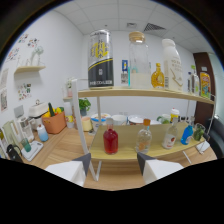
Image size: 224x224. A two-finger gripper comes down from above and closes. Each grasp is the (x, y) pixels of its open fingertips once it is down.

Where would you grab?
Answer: [[102, 127], [119, 131]]

